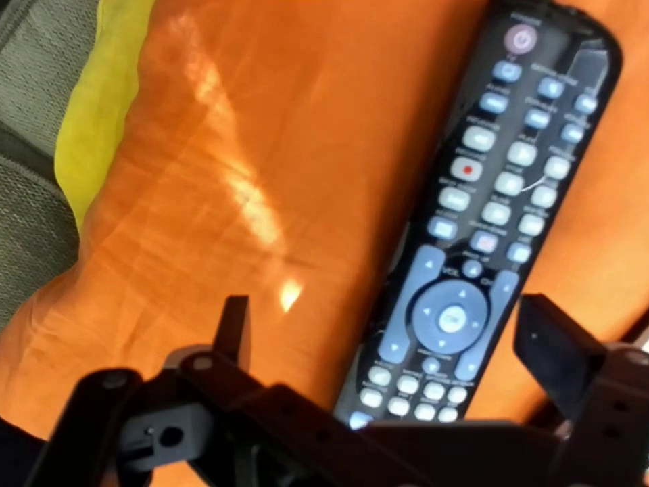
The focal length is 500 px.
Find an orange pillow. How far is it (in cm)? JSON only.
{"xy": [296, 162], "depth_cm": 17.3}
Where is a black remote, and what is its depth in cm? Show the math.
Position in the image: (475, 216)
Endpoints: (420, 200), (540, 247)
Span in pixels = sqrt((540 - 420)^2 + (247 - 200)^2) = 129 px
True span ≈ 4.3 cm
Depth = focal length * true span / span in pixels = 500 * 4.3 / 129 = 16.7 cm
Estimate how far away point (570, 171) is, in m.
0.153
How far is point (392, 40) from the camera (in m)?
0.161
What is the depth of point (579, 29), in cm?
13.8
